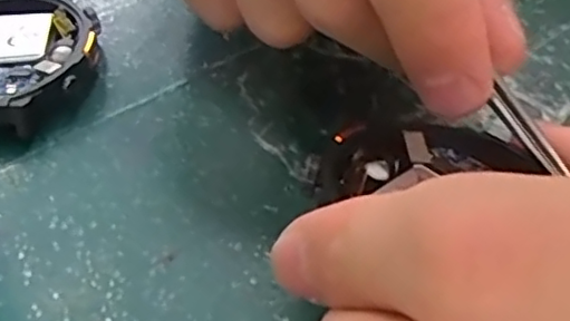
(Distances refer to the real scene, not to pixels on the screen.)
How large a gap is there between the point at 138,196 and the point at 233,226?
2.3 cm

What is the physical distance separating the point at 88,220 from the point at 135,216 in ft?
0.033

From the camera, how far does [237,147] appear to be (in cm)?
15.8

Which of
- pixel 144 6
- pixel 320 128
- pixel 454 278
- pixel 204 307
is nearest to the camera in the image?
pixel 454 278

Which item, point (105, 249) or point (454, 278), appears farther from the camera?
point (105, 249)

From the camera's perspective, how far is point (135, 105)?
0.547 ft

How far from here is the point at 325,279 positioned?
0.104m

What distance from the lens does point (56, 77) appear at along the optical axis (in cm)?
15.9

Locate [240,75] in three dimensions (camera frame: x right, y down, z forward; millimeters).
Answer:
(-12, -22, 174)

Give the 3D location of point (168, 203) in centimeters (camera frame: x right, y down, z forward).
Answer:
(-2.5, 0.9, 14.6)

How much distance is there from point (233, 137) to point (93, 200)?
0.036 m

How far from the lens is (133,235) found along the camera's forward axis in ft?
0.459

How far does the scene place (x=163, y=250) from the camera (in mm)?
137

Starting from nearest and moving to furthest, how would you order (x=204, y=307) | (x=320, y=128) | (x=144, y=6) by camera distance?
(x=204, y=307) < (x=320, y=128) < (x=144, y=6)

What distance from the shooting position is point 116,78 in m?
0.174

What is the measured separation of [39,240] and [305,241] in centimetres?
6.3

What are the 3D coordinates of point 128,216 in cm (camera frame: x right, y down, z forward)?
(-3.4, 1.2, 14.3)

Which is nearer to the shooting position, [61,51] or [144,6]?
[61,51]

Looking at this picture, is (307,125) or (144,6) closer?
(307,125)

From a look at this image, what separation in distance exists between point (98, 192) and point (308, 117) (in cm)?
5.3

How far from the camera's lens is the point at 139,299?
130 mm

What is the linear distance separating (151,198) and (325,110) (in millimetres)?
48

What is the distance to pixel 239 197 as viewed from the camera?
14.8 centimetres
